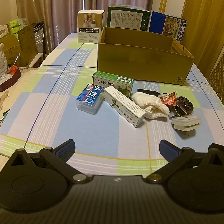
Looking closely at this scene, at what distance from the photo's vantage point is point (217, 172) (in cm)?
4.9

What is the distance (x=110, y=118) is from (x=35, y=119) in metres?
0.205

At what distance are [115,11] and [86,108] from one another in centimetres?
49.1

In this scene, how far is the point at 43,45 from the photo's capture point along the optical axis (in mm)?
1440

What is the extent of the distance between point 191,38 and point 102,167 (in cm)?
101.3

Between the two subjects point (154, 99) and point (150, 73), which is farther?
point (150, 73)

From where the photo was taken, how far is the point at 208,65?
2.873ft

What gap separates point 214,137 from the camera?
299 mm

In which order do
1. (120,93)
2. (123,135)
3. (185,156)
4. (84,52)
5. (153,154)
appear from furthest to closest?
(84,52), (120,93), (123,135), (153,154), (185,156)

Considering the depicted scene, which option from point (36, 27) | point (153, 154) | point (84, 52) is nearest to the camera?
point (153, 154)

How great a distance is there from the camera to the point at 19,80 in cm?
83.2

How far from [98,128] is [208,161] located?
0.259 m

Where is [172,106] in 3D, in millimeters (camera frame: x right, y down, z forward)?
(164, -15, 321)

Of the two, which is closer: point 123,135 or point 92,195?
point 92,195

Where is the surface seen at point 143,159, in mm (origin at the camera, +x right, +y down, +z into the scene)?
(67, 103, 258)

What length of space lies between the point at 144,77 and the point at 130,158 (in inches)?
11.37

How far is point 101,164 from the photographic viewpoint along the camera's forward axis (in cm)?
24.6

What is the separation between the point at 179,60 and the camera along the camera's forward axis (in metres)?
0.365

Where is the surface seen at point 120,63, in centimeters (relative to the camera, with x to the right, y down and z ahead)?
(2.7, -15.5, 38.8)

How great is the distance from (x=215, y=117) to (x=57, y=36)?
1867mm

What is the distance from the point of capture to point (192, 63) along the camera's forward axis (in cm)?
36.9

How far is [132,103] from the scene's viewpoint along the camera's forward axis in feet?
1.023

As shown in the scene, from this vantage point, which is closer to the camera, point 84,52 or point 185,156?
point 185,156
